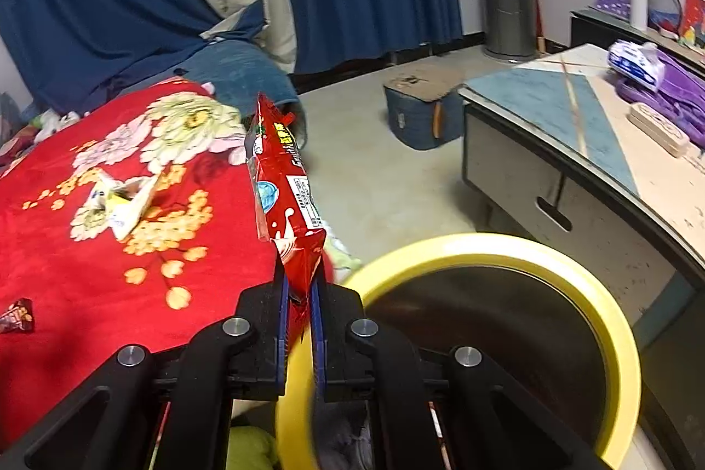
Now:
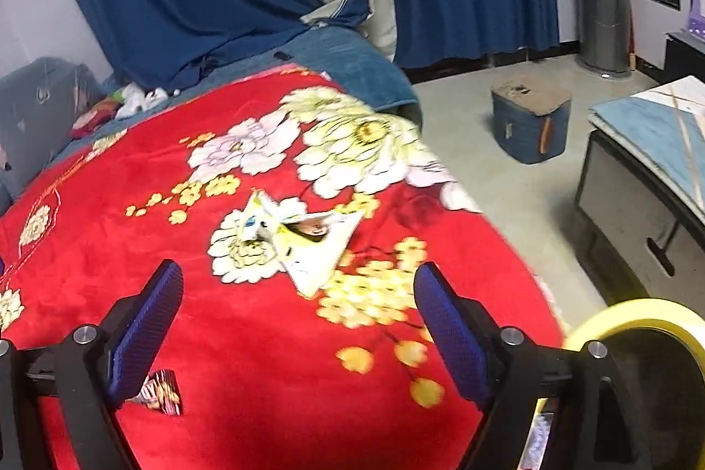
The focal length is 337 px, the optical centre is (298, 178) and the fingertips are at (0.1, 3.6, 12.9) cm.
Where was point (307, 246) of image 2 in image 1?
[123, 203]
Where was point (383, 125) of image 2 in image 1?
[208, 112]
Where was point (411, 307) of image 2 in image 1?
[185, 238]
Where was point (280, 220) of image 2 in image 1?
[110, 188]
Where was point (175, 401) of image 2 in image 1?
[29, 320]
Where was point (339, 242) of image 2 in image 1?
[143, 197]
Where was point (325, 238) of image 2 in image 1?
[136, 196]
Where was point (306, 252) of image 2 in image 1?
[121, 208]
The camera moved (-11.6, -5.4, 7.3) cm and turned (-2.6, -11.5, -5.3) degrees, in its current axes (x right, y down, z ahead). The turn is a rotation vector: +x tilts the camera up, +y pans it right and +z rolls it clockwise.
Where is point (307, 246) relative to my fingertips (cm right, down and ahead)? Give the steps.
Same point in image 1: (123, 203)
Lens distortion: too large to triangulate
Estimated depth ≈ 25.3 cm
Right of the camera = (x - centre x) · depth / focal length = (307 - 298) · 25.3 / 337 = 0.7 cm
Down from the camera = (y - centre y) · depth / focal length = (246 - 178) · 25.3 / 337 = 5.1 cm
Offset = (right, down, depth) - fingertips = (0.7, 5.1, 25.3) - (0.1, 3.6, 12.9) = (0.6, 1.5, 12.4) cm
If I closed now, would that point be between the fingertips? no
